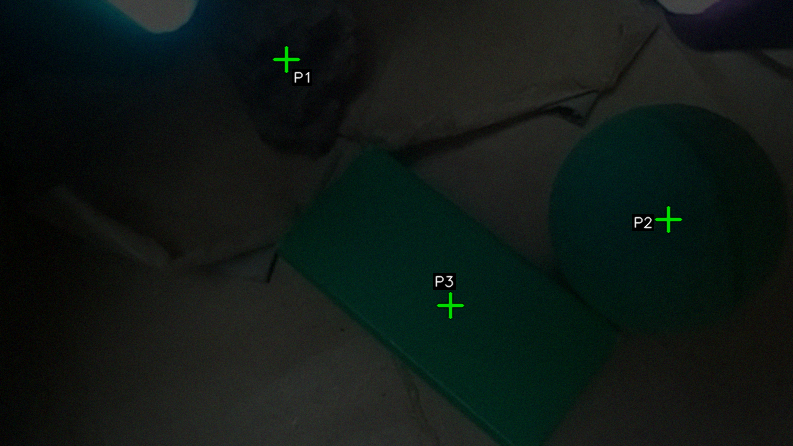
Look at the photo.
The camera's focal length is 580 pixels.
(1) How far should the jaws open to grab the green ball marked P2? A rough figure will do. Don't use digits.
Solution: Thirty-eight millimetres.
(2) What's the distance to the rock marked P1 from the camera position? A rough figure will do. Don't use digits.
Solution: One hundred twenty-one millimetres.
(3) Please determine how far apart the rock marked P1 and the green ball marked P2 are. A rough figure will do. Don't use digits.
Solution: Eighty-two millimetres.
